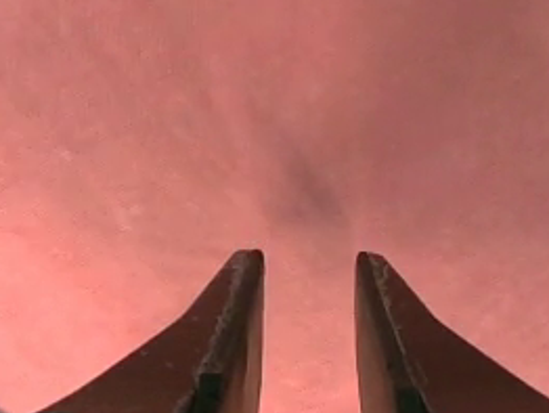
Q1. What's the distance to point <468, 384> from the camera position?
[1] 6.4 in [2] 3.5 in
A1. 2

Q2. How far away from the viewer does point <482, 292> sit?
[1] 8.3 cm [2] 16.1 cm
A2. 2

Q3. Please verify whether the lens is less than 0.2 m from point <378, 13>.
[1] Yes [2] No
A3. 1

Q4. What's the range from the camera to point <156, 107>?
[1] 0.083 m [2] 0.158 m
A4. 2

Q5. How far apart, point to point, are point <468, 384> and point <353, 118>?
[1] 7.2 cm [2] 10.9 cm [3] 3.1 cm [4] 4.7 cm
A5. 1

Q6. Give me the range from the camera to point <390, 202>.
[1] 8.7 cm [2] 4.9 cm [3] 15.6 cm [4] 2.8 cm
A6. 3

